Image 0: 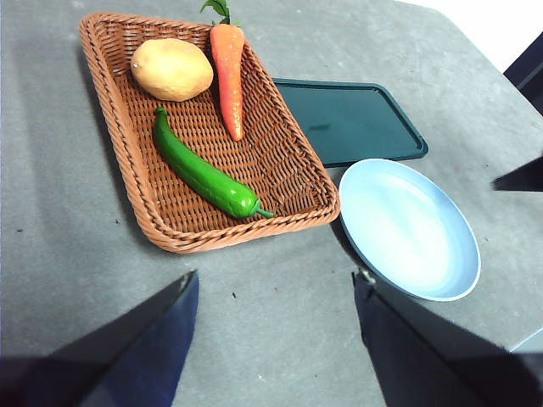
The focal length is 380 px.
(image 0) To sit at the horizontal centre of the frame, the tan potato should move right.
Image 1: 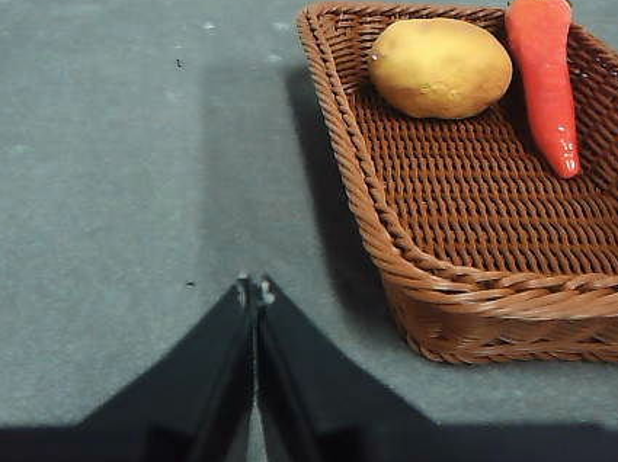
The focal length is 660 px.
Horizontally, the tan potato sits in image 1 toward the right.
